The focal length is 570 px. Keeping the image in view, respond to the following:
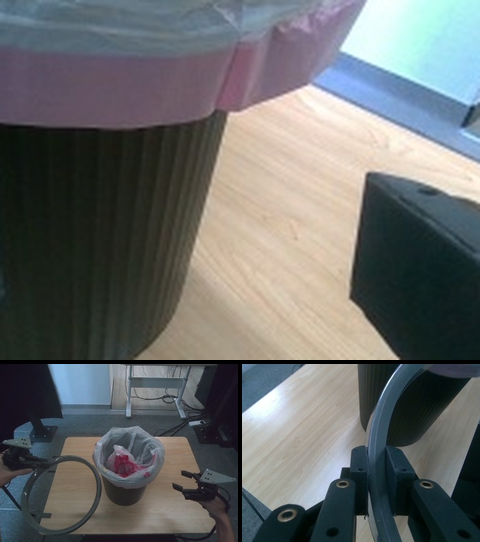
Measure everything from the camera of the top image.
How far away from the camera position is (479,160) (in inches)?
68.42

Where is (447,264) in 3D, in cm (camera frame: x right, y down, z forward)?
(2.8, 1.2, 8.7)

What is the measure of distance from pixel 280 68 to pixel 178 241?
0.420ft

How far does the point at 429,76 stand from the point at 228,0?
6.064 ft

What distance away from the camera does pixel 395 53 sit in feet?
6.315

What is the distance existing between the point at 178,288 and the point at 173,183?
0.372 feet

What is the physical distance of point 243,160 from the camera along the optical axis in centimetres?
51.3

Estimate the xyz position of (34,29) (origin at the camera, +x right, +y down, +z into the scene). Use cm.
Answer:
(-5.5, -4.1, 14.6)

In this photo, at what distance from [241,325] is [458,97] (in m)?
1.684

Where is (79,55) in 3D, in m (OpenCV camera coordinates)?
(-0.045, -0.035, 0.155)

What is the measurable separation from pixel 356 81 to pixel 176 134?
183.9 centimetres

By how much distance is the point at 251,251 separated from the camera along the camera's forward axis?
42.2 cm

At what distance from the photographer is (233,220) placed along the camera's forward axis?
0.445 meters

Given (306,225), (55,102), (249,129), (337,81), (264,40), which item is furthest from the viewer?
(337,81)

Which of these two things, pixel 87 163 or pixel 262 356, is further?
pixel 262 356

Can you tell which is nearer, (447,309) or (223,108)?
(447,309)

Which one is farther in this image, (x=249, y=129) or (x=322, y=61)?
(x=249, y=129)

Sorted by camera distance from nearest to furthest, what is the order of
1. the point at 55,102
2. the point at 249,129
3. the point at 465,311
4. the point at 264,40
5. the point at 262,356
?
the point at 465,311, the point at 55,102, the point at 264,40, the point at 262,356, the point at 249,129

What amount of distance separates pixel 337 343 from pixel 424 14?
65.06 inches

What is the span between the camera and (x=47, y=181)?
211 mm

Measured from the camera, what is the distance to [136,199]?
24.3 centimetres

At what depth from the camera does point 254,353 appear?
1.154 feet

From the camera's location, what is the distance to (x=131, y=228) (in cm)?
25.2
